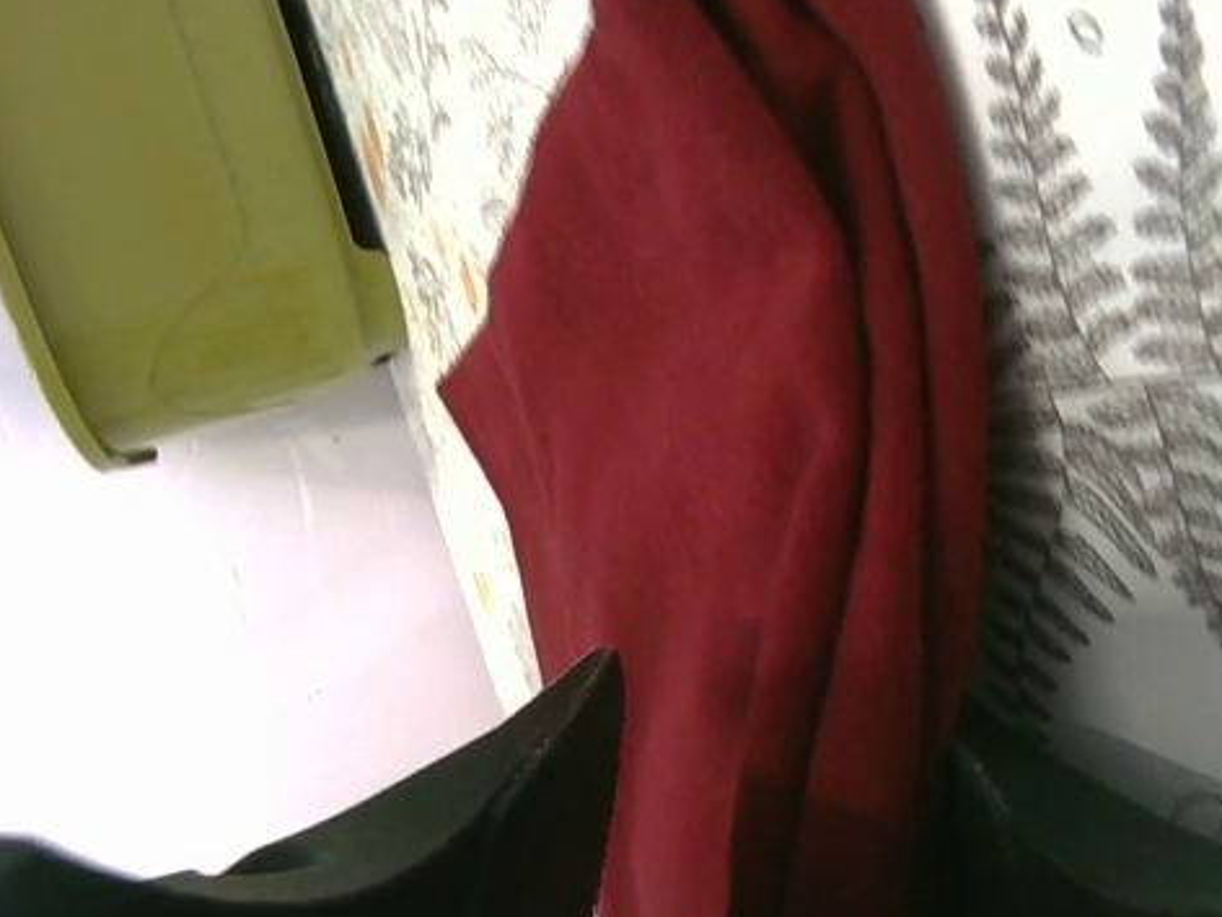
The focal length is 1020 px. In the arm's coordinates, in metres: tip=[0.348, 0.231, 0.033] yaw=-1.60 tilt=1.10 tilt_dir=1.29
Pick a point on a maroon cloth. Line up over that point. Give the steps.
Maroon cloth: at (715, 400)
Spot straight below the gripper: (755, 673)
Error right in the picture ≈ -0.023 m
Error up in the picture ≈ 0.032 m
Picture right, in the arm's axes = (cos(yaw), sin(yaw)) = (cos(-1.60), sin(-1.60)) = (-0.029, -1.000)
Picture up, in the arm's axes = (-sin(yaw), cos(yaw)) = (1.000, -0.029)
Move = error right × picture right + error up × picture up = -0.023 × (-0.029, -1.000) + 0.032 × (1.000, -0.029) = (0.033, 0.022) m
Target = tip + move = (0.348, 0.231) + (0.033, 0.022) = (0.381, 0.253) m
Distance to move = √(0.033² + 0.022²) = 0.040 m
Already lined up (within 0.02 m)? 0.040 ≥ 0.02, so no
